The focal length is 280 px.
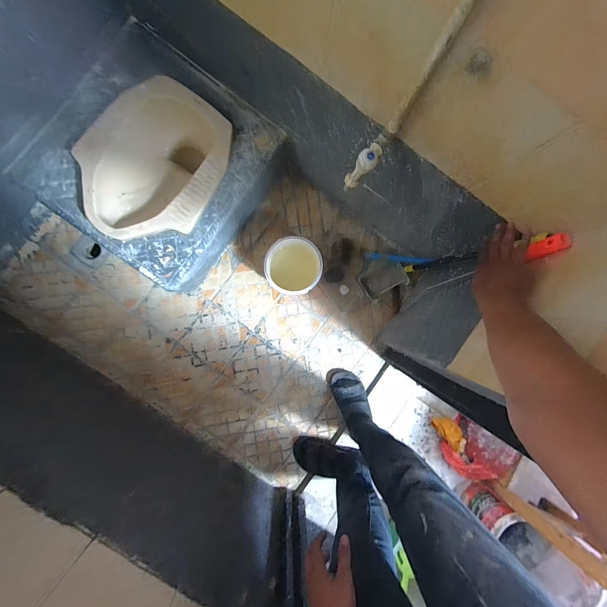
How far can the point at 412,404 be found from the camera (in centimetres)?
107.5

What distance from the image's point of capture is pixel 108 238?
2.661ft

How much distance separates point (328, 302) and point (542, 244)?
66.1 cm

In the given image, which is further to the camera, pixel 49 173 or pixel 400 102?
pixel 49 173

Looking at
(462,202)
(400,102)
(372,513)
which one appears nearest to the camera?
(400,102)

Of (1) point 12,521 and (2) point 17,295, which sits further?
(2) point 17,295

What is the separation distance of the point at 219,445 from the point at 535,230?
1147 millimetres

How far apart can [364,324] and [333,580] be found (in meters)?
0.725

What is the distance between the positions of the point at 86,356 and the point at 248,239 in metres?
0.683

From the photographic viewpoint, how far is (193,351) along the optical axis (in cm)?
104.3

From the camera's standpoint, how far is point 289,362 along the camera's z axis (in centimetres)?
107.5

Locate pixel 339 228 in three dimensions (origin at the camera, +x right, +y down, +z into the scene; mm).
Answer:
(140, -287, 1053)

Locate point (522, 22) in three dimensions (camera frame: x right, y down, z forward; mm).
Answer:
(257, -330, 313)

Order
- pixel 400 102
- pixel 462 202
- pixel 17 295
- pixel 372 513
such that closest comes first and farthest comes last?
pixel 400 102 → pixel 462 202 → pixel 372 513 → pixel 17 295

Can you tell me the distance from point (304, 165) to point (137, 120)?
0.510 m

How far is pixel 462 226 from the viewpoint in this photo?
73.8cm

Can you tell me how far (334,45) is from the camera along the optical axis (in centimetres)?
48.6

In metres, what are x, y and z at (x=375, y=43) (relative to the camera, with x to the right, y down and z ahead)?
(0.120, -0.430, 0.446)

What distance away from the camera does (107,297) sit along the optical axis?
1.003 meters

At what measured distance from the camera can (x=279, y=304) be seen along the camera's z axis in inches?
41.96

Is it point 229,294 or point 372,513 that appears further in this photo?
point 229,294

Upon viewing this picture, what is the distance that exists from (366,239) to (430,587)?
3.001 ft

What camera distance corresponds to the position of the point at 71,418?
930 millimetres
